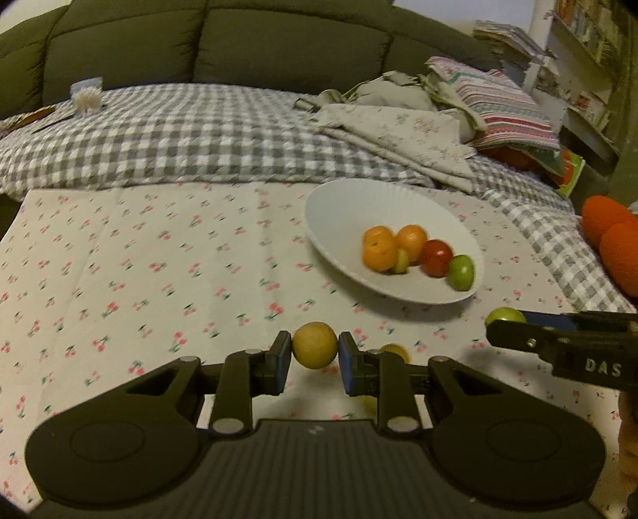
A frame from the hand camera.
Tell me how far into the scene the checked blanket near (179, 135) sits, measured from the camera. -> The camera is 37.6cm from the checked blanket near (179, 135).
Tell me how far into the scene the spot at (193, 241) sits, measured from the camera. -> The camera is 30.2cm from the spot at (193, 241).
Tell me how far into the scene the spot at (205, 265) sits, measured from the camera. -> The camera is 28.1cm from the spot at (205, 265).
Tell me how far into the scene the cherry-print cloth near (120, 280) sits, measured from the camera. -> The camera is 24.5cm from the cherry-print cloth near (120, 280).
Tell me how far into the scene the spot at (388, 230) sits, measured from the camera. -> The camera is 31.4cm from the spot at (388, 230).
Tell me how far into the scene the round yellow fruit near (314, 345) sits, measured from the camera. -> The camera is 14.7cm from the round yellow fruit near (314, 345).
